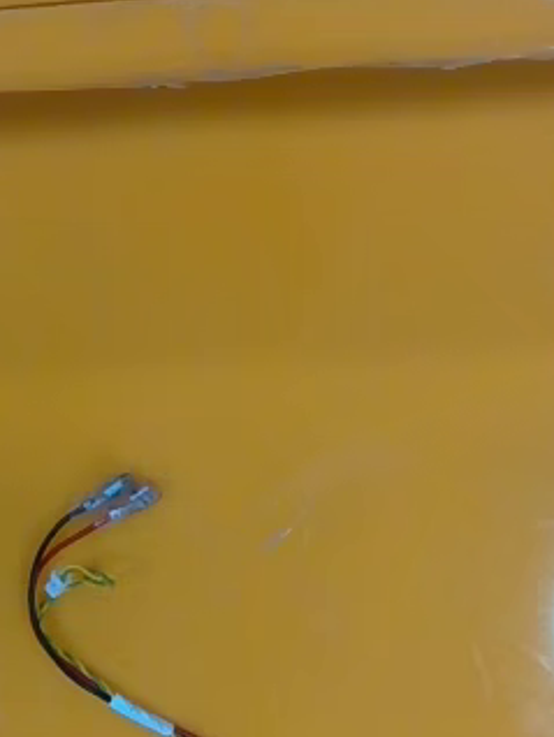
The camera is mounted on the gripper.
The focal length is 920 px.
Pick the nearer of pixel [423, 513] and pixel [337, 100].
pixel [337, 100]
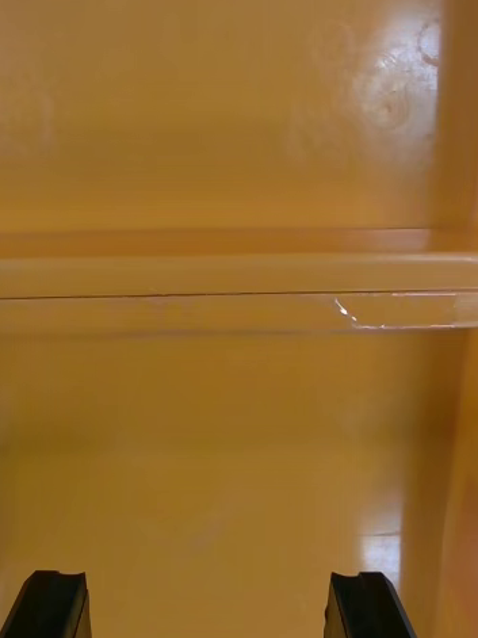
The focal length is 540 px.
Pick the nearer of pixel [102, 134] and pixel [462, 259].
pixel [462, 259]
